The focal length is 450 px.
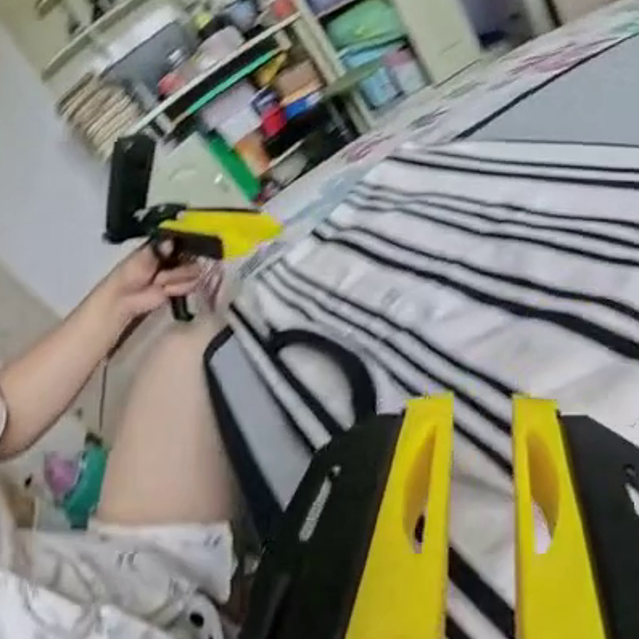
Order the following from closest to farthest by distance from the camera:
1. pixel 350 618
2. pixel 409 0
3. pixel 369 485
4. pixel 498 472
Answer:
pixel 350 618 < pixel 369 485 < pixel 498 472 < pixel 409 0

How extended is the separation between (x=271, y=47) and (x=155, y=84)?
0.670 m

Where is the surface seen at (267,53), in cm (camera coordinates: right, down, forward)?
(-37.4, -147.9, 244.7)

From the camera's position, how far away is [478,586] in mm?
196

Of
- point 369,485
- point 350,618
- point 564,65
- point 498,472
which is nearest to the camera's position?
point 350,618

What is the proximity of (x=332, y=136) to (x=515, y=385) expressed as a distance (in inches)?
99.18

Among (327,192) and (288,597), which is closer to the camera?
(288,597)

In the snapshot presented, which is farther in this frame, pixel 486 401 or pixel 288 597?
pixel 486 401

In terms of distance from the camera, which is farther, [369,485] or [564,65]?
[564,65]

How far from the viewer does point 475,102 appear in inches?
34.26

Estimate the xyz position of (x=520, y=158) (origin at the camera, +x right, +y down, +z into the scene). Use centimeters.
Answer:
(23.4, -20.9, 52.0)

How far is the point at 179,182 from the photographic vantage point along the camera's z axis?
246.0 cm

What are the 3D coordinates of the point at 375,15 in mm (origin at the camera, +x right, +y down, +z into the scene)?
(194, -1781, 2425)

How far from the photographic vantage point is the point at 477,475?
24.4 cm

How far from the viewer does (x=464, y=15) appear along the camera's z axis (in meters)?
2.514

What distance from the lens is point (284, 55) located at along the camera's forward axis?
2.548 meters

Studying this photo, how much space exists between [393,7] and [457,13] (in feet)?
1.422

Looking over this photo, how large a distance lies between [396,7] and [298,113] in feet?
2.740

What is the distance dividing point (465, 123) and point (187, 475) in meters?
0.721

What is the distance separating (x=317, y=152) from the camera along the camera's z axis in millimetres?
2782

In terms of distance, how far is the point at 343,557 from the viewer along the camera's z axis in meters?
0.073

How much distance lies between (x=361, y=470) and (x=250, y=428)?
0.395 metres

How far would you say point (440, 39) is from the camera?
8.322 feet
